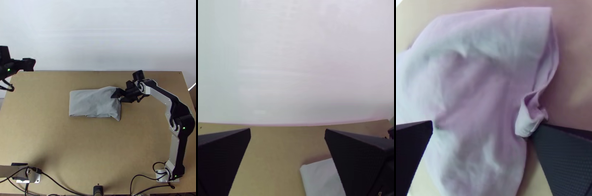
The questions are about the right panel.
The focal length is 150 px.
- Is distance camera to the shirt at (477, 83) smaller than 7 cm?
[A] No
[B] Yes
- [A] No
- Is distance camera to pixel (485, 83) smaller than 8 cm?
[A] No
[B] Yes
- [A] No
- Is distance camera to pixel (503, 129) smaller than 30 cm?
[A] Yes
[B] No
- [A] Yes
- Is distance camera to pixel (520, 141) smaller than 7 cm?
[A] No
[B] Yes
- [A] No
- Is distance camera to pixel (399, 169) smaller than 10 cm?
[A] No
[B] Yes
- [B] Yes
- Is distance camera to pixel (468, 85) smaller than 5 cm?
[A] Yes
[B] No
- [B] No
